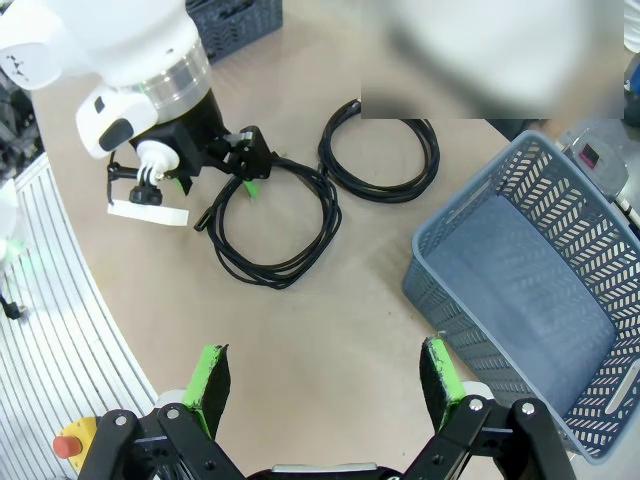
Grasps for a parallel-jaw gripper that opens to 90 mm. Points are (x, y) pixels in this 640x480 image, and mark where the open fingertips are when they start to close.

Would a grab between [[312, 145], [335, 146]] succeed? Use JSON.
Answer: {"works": true}

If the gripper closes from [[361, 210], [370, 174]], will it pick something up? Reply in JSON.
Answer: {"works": true}

